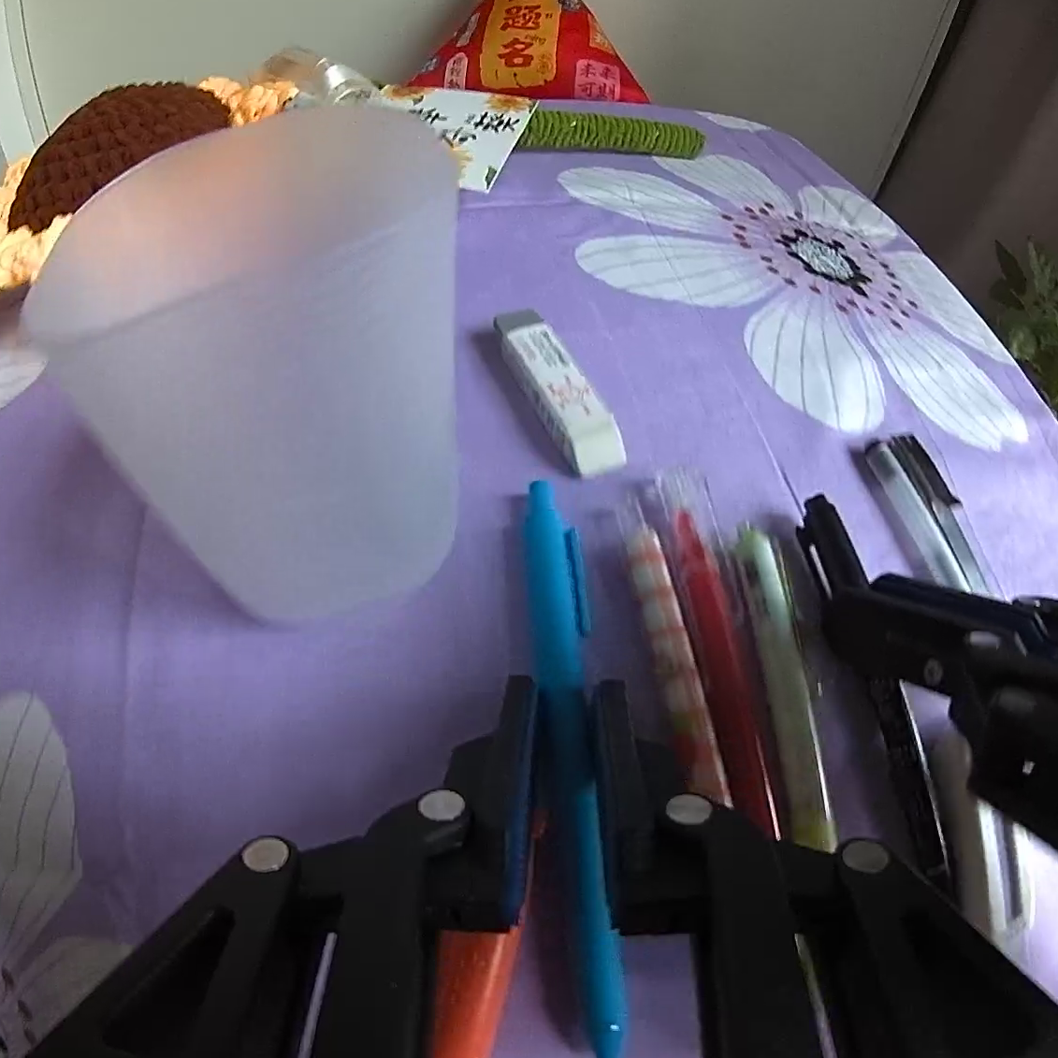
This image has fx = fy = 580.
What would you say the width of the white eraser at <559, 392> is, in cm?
1.8 cm
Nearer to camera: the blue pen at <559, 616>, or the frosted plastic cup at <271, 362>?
the frosted plastic cup
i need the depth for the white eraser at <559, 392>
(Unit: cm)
16.2 cm
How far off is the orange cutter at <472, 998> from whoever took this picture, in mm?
87 mm
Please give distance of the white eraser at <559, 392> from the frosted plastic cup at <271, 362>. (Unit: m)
0.108 m
